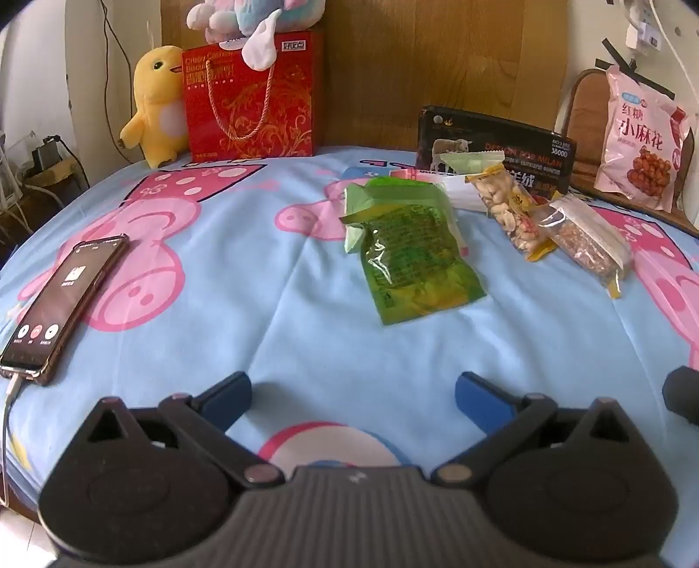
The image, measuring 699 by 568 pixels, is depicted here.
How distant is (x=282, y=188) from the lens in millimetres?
320

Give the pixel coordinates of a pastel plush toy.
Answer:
(245,18)

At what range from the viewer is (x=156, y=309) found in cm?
17.9

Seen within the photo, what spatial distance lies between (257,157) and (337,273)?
342mm

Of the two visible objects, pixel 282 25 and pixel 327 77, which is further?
pixel 327 77

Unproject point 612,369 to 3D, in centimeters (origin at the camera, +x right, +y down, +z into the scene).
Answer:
(15.2, 4.2, 14.6)

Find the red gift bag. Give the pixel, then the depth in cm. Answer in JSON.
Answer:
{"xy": [250, 96], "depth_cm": 38.2}

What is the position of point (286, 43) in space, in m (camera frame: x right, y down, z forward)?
(-0.097, -0.347, 0.331)

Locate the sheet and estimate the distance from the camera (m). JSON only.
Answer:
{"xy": [271, 306], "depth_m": 0.184}

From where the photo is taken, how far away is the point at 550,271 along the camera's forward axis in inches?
8.53

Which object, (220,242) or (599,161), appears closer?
(220,242)

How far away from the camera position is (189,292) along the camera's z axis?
19.2cm

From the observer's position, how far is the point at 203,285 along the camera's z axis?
197mm

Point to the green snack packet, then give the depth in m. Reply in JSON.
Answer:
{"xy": [411, 258], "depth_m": 0.195}

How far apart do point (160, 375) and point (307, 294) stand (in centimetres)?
9.7

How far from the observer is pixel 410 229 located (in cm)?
20.4

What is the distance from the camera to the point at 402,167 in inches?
15.79

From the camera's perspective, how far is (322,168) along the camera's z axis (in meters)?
0.38

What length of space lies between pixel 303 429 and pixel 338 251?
13.4cm

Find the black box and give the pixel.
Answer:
(493, 144)

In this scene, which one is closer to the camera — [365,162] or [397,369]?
[397,369]

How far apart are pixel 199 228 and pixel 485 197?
246 mm

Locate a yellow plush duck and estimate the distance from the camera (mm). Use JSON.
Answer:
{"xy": [154, 102], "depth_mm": 371}
